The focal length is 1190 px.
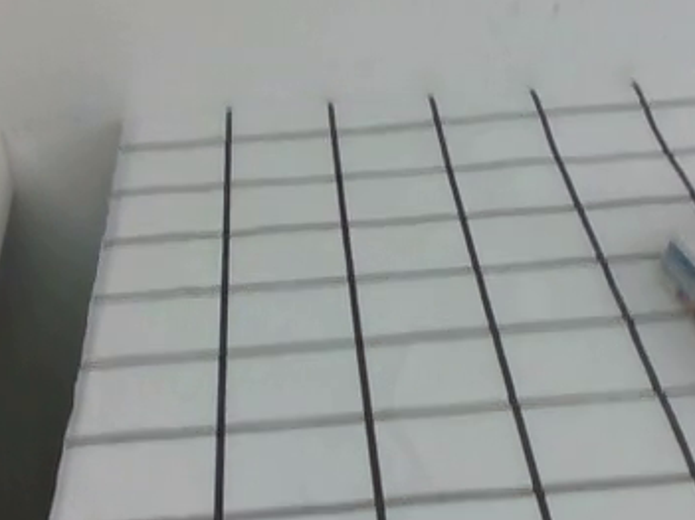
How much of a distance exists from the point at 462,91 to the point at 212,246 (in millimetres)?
173

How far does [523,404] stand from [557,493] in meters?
0.044

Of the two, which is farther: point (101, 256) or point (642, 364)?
point (101, 256)

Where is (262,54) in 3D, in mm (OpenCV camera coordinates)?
(-41, -98, 585)

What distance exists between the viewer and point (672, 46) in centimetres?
59.7

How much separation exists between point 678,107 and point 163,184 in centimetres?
24.8

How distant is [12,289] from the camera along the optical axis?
645 millimetres

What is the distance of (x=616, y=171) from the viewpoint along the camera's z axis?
533 mm

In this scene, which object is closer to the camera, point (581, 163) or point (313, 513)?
point (313, 513)

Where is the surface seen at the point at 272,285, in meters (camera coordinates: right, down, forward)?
(-0.030, 0.010, 0.470)

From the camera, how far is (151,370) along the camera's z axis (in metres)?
0.428

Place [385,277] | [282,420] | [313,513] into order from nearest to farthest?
[313,513] < [282,420] < [385,277]

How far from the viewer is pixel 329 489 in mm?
371

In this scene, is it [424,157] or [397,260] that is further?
[424,157]

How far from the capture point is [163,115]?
59.7 cm

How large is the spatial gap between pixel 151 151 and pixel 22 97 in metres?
0.071

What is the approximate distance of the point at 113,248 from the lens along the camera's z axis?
0.500 m

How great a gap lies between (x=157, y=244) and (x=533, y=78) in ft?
0.707

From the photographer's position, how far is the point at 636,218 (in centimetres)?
49.9

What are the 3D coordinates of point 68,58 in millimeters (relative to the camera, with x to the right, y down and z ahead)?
(-131, -95, 579)

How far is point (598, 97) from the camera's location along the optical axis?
0.592 m

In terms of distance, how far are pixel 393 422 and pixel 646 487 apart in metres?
0.085

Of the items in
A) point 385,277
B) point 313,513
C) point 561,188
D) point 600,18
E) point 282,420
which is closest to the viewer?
point 313,513
